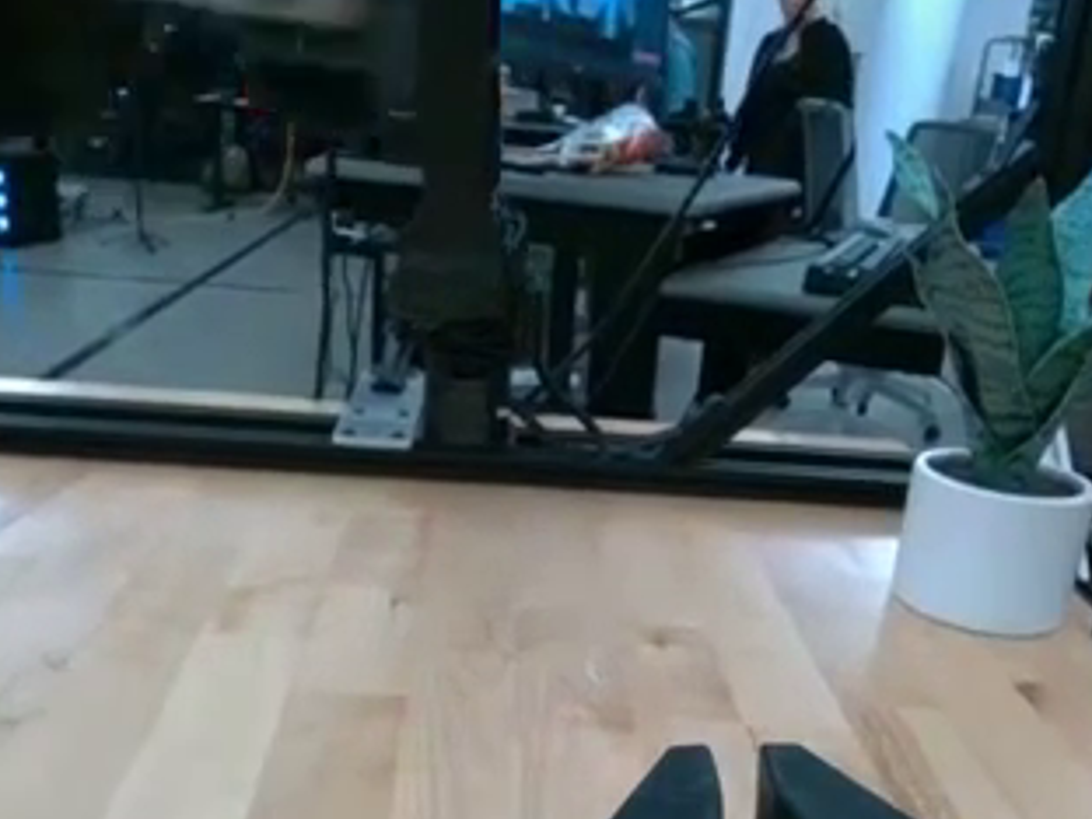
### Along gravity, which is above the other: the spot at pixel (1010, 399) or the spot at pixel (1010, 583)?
spot at pixel (1010, 399)

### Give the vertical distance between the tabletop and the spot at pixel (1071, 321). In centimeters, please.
16.3

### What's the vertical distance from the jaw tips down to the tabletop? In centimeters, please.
18.2

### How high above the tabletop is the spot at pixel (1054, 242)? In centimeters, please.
19.8

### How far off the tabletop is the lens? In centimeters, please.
24.1

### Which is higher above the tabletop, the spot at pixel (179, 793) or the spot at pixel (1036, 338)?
spot at pixel (1036, 338)

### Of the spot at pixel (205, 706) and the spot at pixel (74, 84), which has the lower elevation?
spot at pixel (205, 706)

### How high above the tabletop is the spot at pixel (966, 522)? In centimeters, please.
5.7

